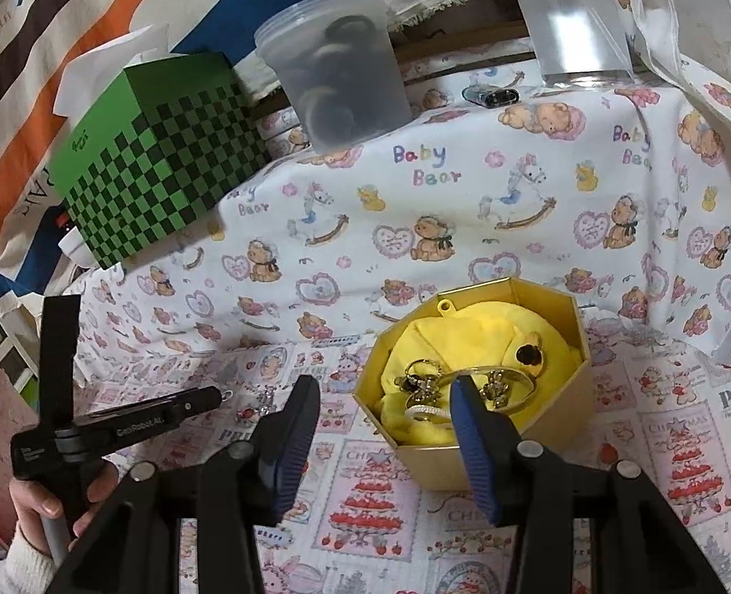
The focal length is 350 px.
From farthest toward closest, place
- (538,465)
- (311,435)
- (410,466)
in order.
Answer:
(410,466) > (311,435) > (538,465)

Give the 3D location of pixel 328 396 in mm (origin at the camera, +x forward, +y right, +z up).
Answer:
(238, -27, -71)

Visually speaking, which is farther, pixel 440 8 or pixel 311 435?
pixel 440 8

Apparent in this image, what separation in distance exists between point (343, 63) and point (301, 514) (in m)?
0.27

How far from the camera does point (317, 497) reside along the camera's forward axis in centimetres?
17.1

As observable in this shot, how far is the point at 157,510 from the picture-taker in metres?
0.06

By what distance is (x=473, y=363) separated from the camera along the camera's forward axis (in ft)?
0.64

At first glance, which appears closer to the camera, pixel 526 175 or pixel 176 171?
pixel 526 175

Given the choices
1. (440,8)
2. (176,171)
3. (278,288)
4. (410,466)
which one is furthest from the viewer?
(278,288)

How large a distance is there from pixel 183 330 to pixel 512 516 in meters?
0.37

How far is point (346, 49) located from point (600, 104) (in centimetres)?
15.4

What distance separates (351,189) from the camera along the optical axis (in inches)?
8.09

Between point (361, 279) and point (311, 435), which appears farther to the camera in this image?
point (361, 279)

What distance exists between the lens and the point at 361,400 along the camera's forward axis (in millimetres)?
174

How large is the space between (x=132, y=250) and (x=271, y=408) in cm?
18.8

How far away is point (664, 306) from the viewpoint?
0.544 feet

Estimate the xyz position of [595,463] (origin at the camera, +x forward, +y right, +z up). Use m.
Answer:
(0.126, 0.111, -0.082)

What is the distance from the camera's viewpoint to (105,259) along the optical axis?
27.7 centimetres

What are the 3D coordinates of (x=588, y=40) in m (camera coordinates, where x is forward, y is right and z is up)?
(0.145, 0.144, 0.171)

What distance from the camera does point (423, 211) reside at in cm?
20.2

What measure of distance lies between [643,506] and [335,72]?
0.806 ft

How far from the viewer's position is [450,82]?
0.24m

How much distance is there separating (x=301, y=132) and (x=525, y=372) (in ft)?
0.91
